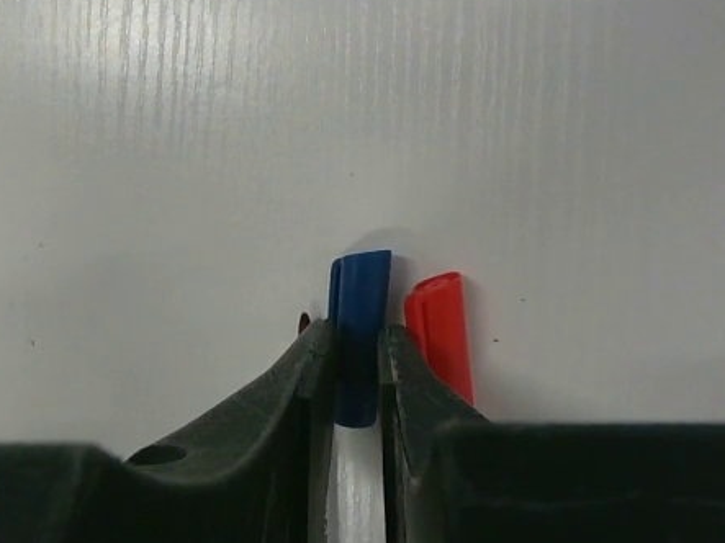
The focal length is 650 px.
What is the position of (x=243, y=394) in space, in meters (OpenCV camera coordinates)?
(-0.018, 0.019, 0.100)

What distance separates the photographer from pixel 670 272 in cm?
14.1

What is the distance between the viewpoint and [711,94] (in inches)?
5.36

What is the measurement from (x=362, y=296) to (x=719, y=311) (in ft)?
0.261

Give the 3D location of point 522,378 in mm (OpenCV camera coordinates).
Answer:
(37, 25, 150)

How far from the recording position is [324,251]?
15.5 centimetres

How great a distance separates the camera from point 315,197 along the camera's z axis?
0.155 m

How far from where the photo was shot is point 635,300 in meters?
0.143

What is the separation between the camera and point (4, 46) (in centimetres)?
16.6

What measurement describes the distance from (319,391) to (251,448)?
0.037 metres

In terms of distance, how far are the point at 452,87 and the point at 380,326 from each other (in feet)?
0.188

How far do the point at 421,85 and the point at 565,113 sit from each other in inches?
1.31

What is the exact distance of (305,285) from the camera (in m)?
0.157

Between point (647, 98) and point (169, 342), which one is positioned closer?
point (647, 98)

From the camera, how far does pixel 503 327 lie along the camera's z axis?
14.9cm

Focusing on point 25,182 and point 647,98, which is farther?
point 25,182

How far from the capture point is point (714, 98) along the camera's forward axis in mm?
136

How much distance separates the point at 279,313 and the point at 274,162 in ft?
0.120

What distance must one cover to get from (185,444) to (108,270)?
0.100 metres

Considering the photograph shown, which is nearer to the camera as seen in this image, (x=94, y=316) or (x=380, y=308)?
(x=380, y=308)

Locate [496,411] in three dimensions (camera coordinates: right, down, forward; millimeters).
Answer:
(32, 33, 151)
